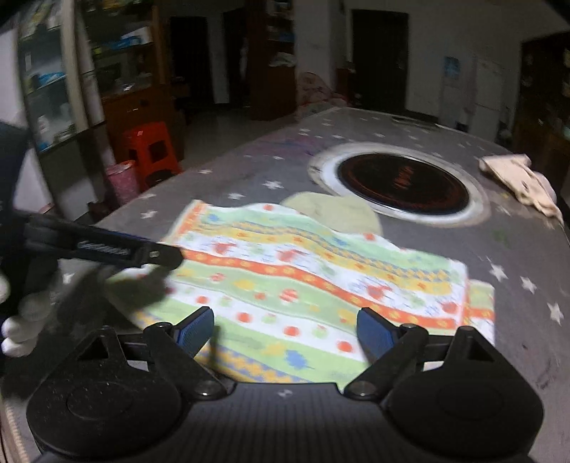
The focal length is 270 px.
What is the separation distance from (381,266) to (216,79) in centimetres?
507.5

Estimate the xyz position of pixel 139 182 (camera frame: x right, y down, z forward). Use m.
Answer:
(-1.053, -0.461, 1.672)

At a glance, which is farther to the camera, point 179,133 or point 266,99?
point 266,99

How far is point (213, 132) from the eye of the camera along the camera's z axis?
3.234 metres

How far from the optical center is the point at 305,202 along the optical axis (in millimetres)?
296

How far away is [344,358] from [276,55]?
4.206 m

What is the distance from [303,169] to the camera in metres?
0.421

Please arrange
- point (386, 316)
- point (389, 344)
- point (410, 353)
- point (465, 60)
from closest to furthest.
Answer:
1. point (410, 353)
2. point (389, 344)
3. point (386, 316)
4. point (465, 60)

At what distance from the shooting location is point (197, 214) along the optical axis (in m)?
0.280

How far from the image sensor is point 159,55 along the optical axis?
168.9cm

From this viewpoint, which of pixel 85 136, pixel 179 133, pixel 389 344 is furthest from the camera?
pixel 179 133

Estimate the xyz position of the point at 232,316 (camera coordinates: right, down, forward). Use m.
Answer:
(-0.036, 0.048, 0.175)

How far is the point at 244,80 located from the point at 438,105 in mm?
3286

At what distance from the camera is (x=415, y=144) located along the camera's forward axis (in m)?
0.547

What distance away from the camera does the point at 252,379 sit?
0.144m

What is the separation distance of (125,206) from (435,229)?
442mm

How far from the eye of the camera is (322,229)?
24.7 centimetres

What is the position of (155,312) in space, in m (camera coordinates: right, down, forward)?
(-0.099, 0.051, 0.180)

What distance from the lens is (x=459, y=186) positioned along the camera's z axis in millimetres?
382

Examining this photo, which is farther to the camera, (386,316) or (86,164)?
(86,164)

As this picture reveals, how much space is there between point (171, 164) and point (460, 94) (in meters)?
4.390

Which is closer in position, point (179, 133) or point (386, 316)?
point (386, 316)

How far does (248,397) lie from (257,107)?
4098 millimetres
